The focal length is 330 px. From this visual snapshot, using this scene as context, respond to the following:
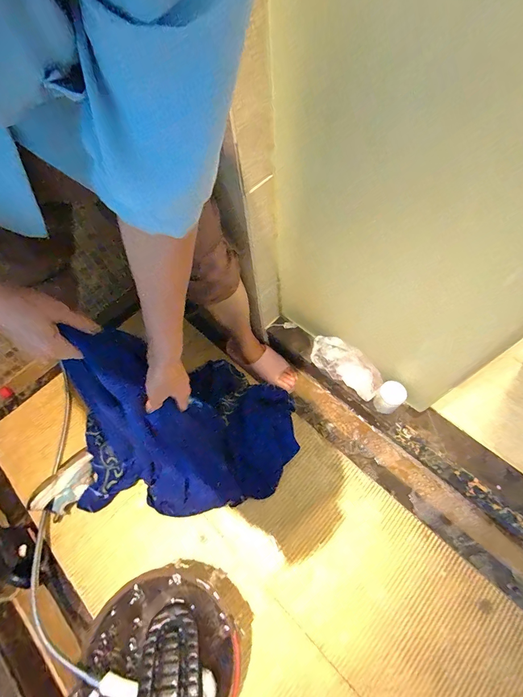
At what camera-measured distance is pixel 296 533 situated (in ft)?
2.566

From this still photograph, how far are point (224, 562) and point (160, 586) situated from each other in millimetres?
212

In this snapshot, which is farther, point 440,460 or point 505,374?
point 505,374

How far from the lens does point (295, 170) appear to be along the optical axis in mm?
541

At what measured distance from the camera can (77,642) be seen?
724 millimetres

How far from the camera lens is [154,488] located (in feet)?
2.587

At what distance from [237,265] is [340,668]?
841 mm

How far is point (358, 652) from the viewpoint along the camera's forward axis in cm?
67.2

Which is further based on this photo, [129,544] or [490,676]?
[129,544]

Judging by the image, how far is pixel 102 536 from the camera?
32.13 inches

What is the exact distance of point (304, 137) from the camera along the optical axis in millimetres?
476

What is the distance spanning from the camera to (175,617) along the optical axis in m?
0.565

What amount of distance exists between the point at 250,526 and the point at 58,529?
48.1 centimetres

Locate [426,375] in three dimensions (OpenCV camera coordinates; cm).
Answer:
(35.5, 5.8, 70.6)

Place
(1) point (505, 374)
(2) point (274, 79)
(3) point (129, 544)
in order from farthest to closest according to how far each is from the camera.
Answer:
(1) point (505, 374) > (3) point (129, 544) > (2) point (274, 79)

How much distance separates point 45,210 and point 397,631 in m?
0.965

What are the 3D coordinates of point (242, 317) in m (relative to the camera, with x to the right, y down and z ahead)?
(-0.049, -0.079, 0.837)

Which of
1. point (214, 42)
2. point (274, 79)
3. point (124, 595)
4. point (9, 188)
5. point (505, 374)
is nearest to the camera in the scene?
point (214, 42)

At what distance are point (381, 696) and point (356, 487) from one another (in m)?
0.374

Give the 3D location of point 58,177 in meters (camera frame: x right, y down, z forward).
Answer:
(-0.218, -0.184, 0.353)

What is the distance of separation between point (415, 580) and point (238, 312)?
0.720 metres

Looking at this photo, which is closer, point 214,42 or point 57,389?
point 214,42

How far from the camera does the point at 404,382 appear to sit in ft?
2.505
